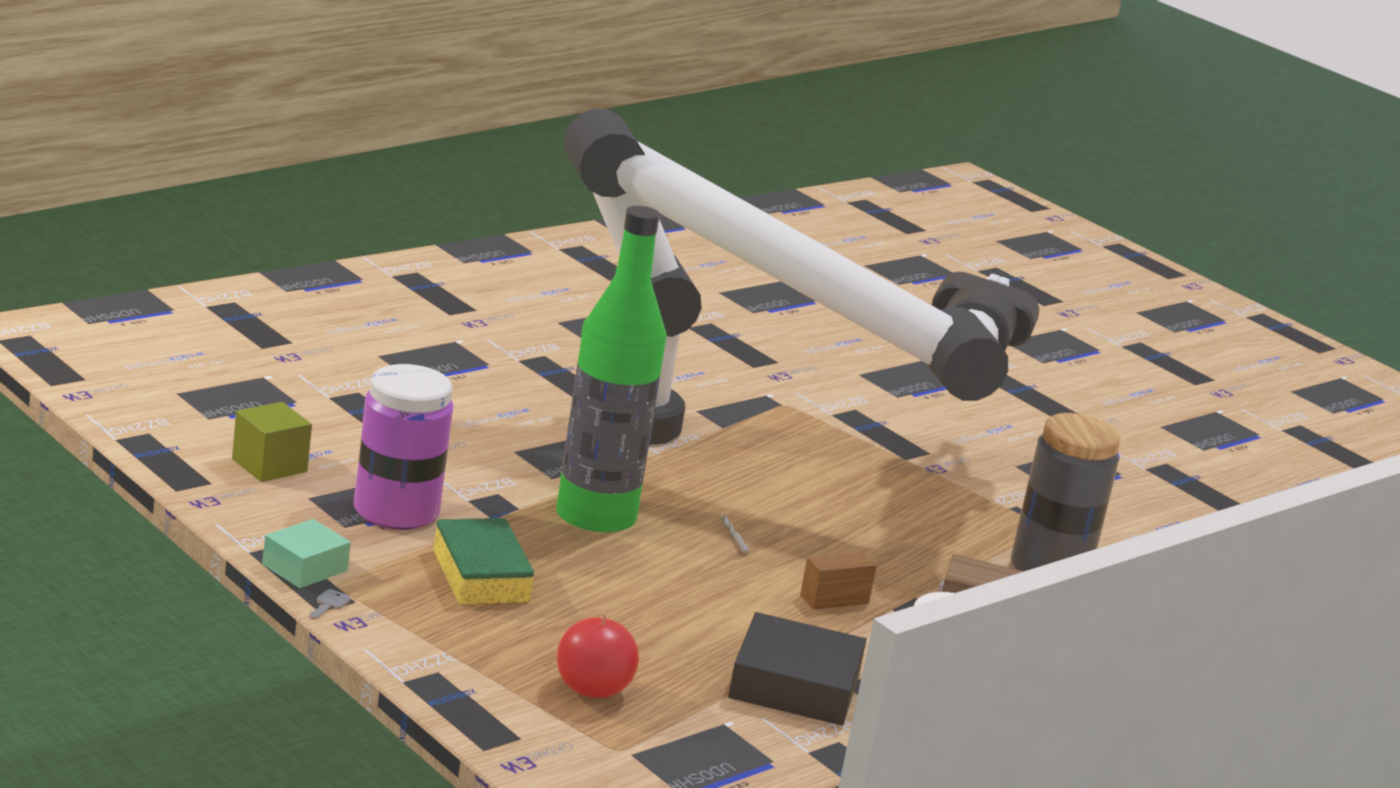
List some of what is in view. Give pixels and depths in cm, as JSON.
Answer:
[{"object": "jar", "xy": [404, 447], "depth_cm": 224.3}, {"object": "bottle", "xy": [615, 390], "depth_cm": 227.9}]

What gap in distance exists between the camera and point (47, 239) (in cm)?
453.8

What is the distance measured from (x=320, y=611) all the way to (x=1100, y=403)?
3.343 ft

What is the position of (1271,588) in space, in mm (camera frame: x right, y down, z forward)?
(413, 141, 1848)

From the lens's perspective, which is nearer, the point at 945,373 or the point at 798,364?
the point at 945,373

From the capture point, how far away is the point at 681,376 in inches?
105.71

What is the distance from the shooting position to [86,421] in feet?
7.814

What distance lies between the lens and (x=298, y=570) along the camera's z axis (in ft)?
7.085

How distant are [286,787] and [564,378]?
30.98 inches

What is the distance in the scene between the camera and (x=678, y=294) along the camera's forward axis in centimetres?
246.2

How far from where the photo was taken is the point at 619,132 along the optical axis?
2377mm

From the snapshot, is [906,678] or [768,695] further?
[768,695]

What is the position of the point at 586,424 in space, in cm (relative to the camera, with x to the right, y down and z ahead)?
(-10.2, 2.7, 230.1)

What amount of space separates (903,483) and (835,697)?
0.481 meters

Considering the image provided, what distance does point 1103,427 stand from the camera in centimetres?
235.8

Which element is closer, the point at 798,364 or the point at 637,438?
the point at 637,438

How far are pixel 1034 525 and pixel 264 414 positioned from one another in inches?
28.18

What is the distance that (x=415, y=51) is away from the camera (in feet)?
17.023
